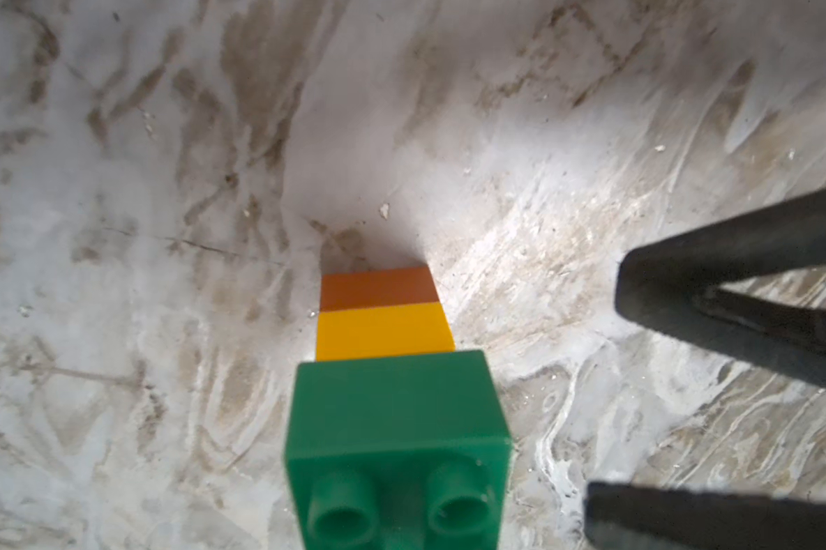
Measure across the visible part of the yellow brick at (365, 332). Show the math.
True span ≈ 3.1 cm
Edges: (317, 337), (448, 326)
Span in the image = √((448 − 317)² + (337 − 326)²) = 131 px
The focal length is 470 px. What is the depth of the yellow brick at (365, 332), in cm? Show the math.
Distance from the camera = focal length × true span ÷ span in the image = 470 × 3.1 ÷ 131 = 11.1 cm
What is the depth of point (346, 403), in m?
0.069
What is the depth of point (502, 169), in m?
0.125
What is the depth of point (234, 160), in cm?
11.7
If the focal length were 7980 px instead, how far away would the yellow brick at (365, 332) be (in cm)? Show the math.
Distance from the camera = focal length × true span ÷ span in the image = 7980 × 3.1 ÷ 131 = 188.8 cm
